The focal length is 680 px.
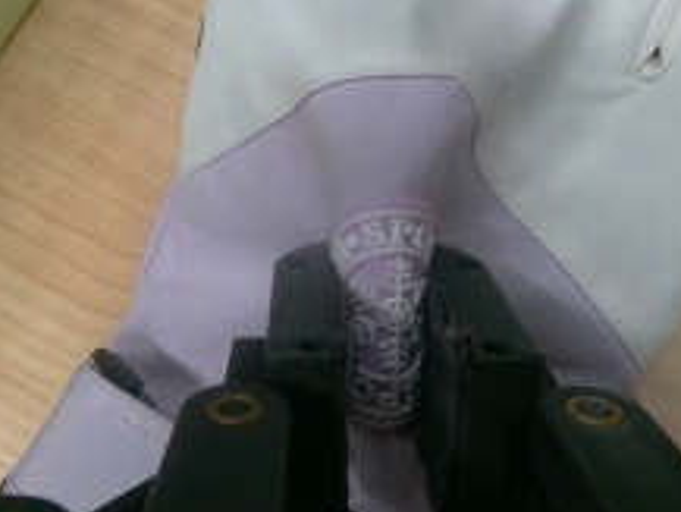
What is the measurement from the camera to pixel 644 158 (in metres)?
0.102

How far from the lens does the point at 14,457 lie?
18.7cm

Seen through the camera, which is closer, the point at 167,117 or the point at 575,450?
the point at 575,450

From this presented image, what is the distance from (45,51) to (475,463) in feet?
0.710

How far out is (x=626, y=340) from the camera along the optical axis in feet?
0.343

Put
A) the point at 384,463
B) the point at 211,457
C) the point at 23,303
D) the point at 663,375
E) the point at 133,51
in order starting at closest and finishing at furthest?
the point at 211,457
the point at 384,463
the point at 663,375
the point at 23,303
the point at 133,51

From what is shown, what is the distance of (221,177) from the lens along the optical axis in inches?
4.53

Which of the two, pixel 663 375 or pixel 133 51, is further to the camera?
pixel 133 51

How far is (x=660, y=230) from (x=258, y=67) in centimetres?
6.4

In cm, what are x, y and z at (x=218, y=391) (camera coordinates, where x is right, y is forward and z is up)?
(-1.3, 7.3, -1.5)

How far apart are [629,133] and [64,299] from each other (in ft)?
0.534

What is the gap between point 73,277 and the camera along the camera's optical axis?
0.666 ft

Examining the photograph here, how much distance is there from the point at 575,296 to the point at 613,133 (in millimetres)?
25

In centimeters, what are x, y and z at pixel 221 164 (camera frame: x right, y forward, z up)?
(-2.0, 11.4, 1.5)

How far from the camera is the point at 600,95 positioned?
10.3 centimetres

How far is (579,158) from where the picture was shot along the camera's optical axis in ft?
0.339

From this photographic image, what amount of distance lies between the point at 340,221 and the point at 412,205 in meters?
0.010

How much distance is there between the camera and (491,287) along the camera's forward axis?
0.090 meters

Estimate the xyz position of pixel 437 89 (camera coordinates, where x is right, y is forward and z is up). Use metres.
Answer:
(0.013, 0.094, 0.023)

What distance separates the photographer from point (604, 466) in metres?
0.062

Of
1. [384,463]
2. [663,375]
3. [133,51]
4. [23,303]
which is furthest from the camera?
[133,51]

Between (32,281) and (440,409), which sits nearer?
(440,409)
